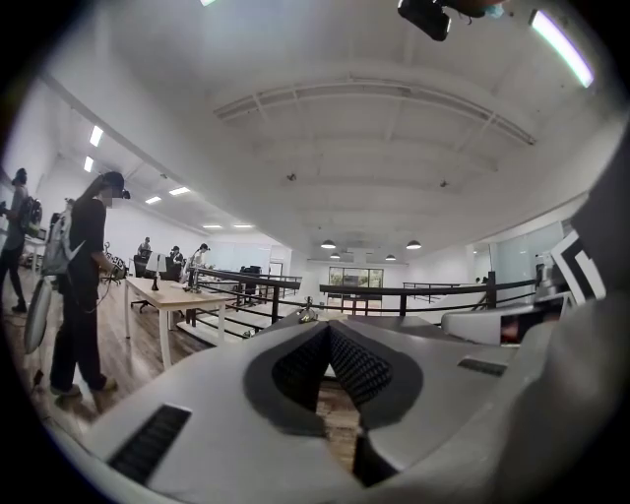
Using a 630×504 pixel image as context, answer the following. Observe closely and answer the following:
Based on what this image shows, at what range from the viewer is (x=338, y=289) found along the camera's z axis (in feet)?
4.380

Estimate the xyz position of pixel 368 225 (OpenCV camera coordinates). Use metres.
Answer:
(1.754, -0.882, 5.325)

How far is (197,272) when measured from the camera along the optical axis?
1.343 metres

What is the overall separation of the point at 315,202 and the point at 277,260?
8.920 ft

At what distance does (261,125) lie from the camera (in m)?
1.882

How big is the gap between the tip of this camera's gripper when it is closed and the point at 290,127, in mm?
2782

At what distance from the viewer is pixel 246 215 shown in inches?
107.46

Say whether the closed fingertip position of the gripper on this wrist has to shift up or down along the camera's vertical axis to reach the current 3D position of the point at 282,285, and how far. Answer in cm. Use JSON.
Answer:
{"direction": "down", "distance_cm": 31.5}

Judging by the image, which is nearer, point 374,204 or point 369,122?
point 369,122

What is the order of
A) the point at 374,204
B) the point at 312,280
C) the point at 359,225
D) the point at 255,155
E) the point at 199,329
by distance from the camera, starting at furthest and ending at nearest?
the point at 359,225, the point at 374,204, the point at 255,155, the point at 199,329, the point at 312,280

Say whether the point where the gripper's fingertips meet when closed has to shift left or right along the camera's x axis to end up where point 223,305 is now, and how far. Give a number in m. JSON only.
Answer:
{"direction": "left", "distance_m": 0.989}

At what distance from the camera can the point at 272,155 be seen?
2558mm

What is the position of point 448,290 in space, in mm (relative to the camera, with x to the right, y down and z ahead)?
(1210, 394, 1133)

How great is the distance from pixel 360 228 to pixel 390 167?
301.8cm

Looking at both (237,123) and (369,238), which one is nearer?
(237,123)

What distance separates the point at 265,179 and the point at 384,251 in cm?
603.3

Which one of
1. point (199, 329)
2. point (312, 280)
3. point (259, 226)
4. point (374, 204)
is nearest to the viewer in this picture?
point (312, 280)

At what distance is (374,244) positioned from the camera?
6.758m

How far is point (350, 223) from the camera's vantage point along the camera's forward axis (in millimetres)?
5330

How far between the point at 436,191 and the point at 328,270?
5122 mm

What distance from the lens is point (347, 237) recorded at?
649.3 cm

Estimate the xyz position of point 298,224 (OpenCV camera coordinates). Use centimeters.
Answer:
(-80.6, -88.6, 521.7)

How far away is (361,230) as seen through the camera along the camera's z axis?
569.4 centimetres

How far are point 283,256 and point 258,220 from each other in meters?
2.650

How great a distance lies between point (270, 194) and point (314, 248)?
12.852 ft

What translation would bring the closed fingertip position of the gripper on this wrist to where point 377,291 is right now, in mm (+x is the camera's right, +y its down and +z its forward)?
(506, 334, 1173)

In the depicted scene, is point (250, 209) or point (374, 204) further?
point (374, 204)
